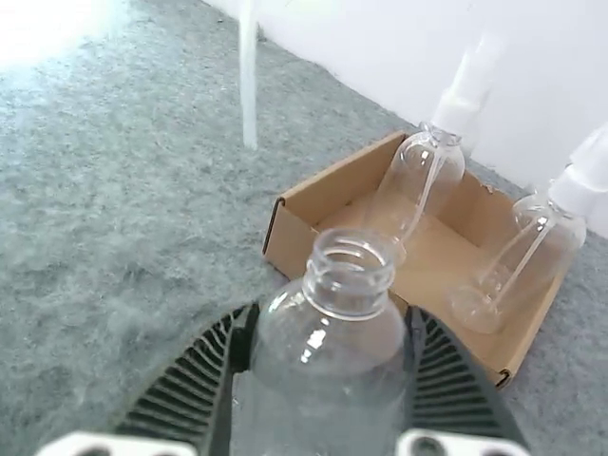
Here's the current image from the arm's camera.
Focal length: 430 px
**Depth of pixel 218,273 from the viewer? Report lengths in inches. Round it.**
The depth is 10 in.

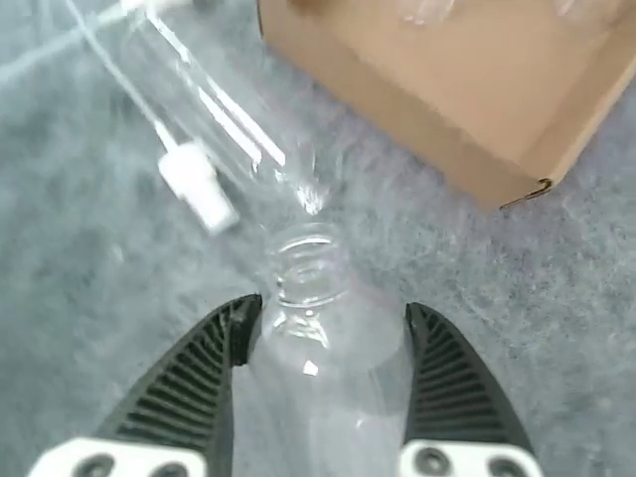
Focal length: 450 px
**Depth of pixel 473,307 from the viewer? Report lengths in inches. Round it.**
The depth is 9 in.

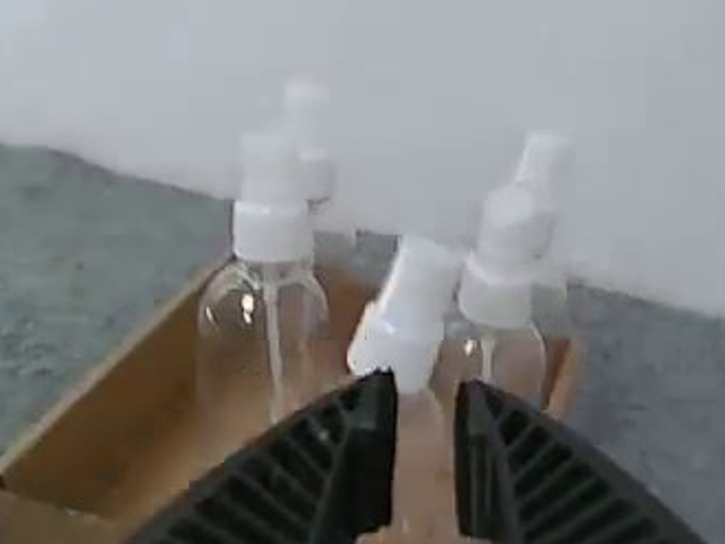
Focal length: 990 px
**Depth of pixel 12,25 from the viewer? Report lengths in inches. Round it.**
The depth is 27 in.

